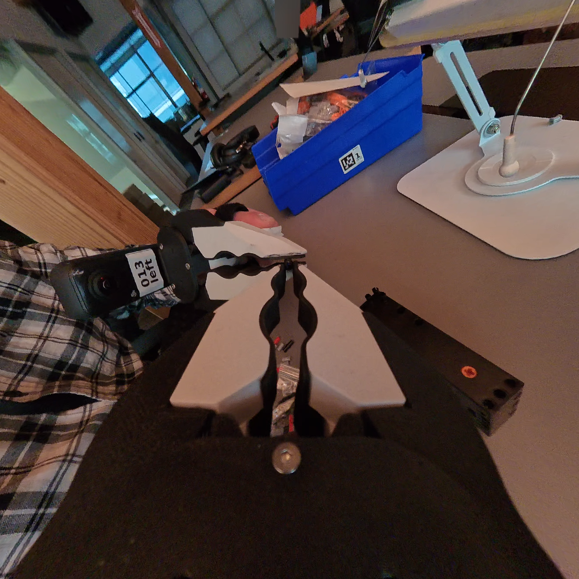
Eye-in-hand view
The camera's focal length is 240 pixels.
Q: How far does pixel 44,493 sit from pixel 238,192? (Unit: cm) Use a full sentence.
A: Measured in 3D, the distance from pixel 238,192 to pixel 44,493 is 69.9 cm.
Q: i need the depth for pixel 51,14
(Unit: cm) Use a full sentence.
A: Pixel 51,14 appears at a camera distance of 348.3 cm.
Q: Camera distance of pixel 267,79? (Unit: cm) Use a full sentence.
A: The estimated depth of pixel 267,79 from the camera is 147.8 cm.
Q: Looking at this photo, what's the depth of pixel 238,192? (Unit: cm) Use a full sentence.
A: The camera is separated from pixel 238,192 by 72.6 cm.
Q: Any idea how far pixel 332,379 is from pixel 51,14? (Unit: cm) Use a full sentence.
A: The 3D distance between pixel 332,379 and pixel 51,14 comes to 624.9 cm.
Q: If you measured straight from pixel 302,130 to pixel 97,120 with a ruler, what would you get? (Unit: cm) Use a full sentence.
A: Pixel 302,130 and pixel 97,120 sit about 475.8 cm from each other.
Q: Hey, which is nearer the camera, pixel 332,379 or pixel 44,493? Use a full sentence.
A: Pixel 332,379 and pixel 44,493 differ in depth, and the closer of them is pixel 332,379.
